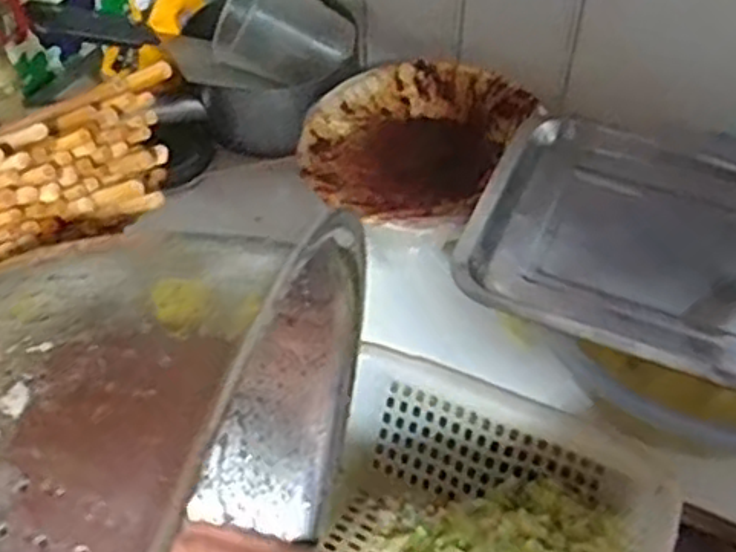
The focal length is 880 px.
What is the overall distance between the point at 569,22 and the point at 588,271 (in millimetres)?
240

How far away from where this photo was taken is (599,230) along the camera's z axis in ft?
2.050

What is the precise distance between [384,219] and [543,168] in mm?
122

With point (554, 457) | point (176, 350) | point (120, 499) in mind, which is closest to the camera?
point (120, 499)

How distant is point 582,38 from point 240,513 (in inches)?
19.76

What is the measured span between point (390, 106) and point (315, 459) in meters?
0.415

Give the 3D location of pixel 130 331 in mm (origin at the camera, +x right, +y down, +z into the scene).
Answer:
(-57, 13, 213)

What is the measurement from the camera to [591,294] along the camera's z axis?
1.911ft

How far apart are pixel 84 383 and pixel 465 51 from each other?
0.636m

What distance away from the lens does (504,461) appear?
622 mm

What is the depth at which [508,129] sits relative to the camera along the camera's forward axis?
733mm

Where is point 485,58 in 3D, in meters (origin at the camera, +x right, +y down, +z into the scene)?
(0.103, -0.191, 0.772)

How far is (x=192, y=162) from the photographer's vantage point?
82.9 cm

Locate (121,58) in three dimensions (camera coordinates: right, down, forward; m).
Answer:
(-0.210, -0.185, 0.746)

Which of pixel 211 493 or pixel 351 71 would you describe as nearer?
pixel 211 493

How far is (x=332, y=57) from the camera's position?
760mm

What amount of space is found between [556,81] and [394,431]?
0.336 meters

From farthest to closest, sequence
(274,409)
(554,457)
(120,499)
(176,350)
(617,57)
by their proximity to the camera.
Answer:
(617,57)
(554,457)
(274,409)
(176,350)
(120,499)

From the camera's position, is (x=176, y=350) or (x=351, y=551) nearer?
(x=176, y=350)

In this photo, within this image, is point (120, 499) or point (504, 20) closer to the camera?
point (120, 499)

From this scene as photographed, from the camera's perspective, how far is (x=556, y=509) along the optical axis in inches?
23.13

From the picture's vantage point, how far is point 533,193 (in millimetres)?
627

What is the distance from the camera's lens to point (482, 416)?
24.40 inches
